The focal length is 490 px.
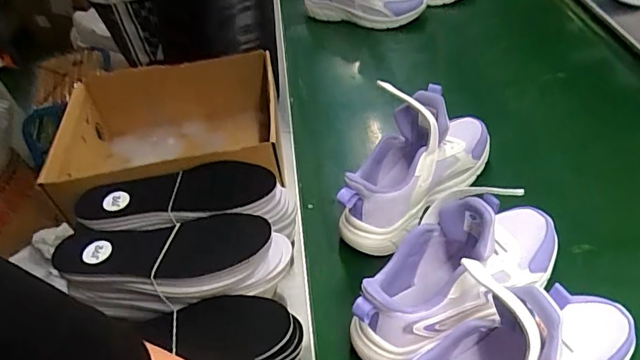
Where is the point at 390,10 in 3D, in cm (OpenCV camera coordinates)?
(13.2, -31.6, 92.2)

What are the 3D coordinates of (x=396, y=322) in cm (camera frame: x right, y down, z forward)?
(6.9, 12.9, 43.4)

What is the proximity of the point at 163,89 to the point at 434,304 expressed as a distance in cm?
49.0

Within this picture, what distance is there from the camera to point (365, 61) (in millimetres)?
884

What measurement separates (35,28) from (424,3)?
2227 millimetres

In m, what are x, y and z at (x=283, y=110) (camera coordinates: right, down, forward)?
(-0.054, -0.105, 0.759)

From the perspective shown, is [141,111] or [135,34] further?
[135,34]

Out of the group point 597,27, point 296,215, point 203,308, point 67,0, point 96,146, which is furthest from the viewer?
point 67,0

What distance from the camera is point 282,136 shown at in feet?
2.368

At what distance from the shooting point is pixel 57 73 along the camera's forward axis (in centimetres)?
137.6

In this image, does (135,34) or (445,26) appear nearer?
(445,26)

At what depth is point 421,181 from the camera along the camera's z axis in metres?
0.544

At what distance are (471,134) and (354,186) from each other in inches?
8.06

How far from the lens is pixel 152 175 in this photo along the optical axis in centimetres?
56.4

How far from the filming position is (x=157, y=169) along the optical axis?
22.18 inches

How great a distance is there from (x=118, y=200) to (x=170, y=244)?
87mm

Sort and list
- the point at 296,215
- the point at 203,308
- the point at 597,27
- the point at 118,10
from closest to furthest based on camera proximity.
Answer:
the point at 203,308, the point at 296,215, the point at 597,27, the point at 118,10

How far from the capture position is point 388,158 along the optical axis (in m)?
0.619

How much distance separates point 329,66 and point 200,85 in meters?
0.298

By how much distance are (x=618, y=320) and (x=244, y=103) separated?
534 mm

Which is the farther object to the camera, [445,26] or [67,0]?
[67,0]

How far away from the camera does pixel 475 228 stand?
0.455 meters

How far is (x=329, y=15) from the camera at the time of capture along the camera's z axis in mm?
976
